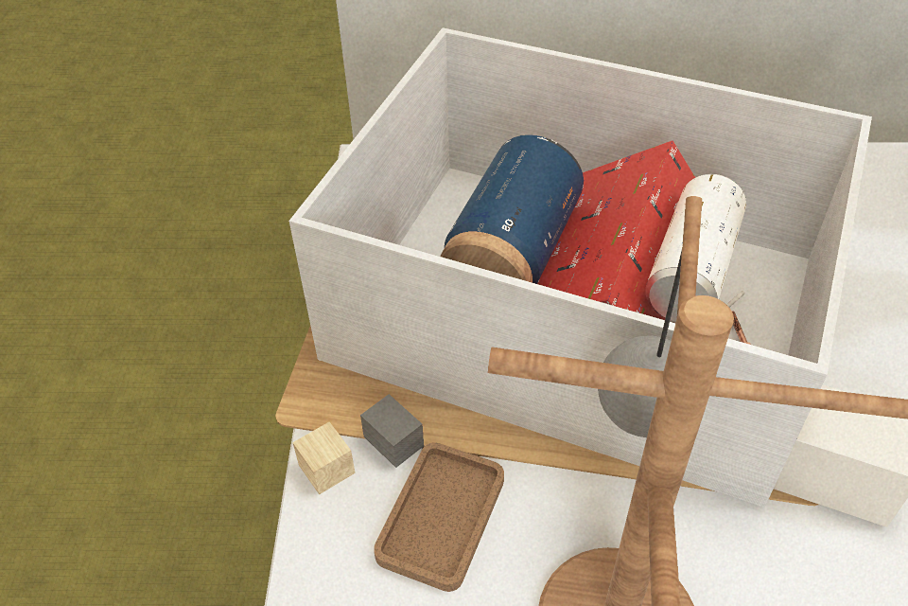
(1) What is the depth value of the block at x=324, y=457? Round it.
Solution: 28 inches
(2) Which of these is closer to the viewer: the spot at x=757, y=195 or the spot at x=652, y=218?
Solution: the spot at x=652, y=218
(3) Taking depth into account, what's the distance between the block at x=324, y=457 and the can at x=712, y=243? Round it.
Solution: 13 inches
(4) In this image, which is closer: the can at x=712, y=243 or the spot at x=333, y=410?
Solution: the can at x=712, y=243
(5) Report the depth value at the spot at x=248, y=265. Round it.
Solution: 87 inches
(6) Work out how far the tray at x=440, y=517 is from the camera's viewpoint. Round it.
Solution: 28 inches
